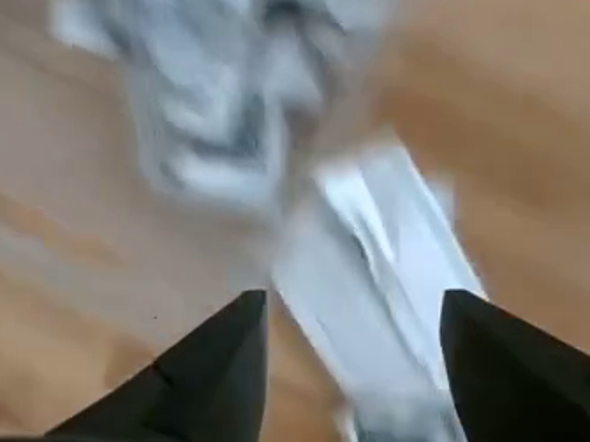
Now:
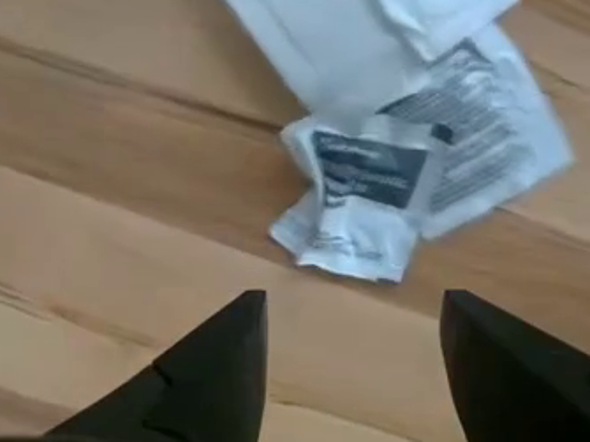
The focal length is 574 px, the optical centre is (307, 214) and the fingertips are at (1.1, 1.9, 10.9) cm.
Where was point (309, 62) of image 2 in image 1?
[354, 371]
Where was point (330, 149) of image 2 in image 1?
[367, 430]
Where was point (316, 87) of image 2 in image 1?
[356, 388]
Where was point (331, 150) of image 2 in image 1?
[368, 431]
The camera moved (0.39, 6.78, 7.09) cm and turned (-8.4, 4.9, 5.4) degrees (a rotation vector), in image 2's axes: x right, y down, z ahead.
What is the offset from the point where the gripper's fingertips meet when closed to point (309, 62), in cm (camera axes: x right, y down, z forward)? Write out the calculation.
In image 1: (354, 371)
Lens distortion: small
Without the rotation = (354, 371) rotated by (8.4, -4.9, -5.4) degrees = (314, 280)
Disparity in y = 280 - 62 = 218 px
Pixels from centre = 280 - 214 = 66 px
Depth = (focal length * move down - pixels from centre * move ahead) / disparity = (574 * 6.78 - 66 * 7.09) / 218 = (3891.72 - 467.94) / 218 = 3423.78 / 218 = 15.7 cm
Right of the camera = (x - centre x) * depth / focal length = (309 - 307) * 15.7 / 574 = 0.1 cm
Down from the camera = (y - centre y) * depth / focal length = (62 - 214) * 15.7 / 574 = -4.2 cm
From the fingertips = (right, down, depth) - fingertips = (0.1, -4.2, 15.7) - (1.1, 1.9, 10.9) = (-1.0, -6.1, 4.8) cm
Between the fingers? no
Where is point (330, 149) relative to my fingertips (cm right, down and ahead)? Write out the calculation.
In image 1: (367, 430)
Lens distortion: small
Without the rotation = (367, 430) rotated by (8.4, -4.9, -5.4) degrees = (331, 333)
Disparity in y = 333 - 149 = 184 px
Pixels from centre = 333 - 214 = 119 px
Depth = (focal length * move down - pixels from centre * move ahead) / disparity = (574 * 6.78 - 119 * 7.09) / 184 = (3891.72 - 843.71) / 184 = 3048.01 / 184 = 16.6 cm
Right of the camera = (x - centre x) * depth / focal length = (330 - 307) * 16.6 / 574 = 0.7 cm
Down from the camera = (y - centre y) * depth / focal length = (149 - 214) * 16.6 / 574 = -1.9 cm
From the fingertips = (right, down, depth) - fingertips = (0.7, -1.9, 16.6) - (1.1, 1.9, 10.9) = (-0.4, -3.8, 5.7) cm
Between the fingers? no
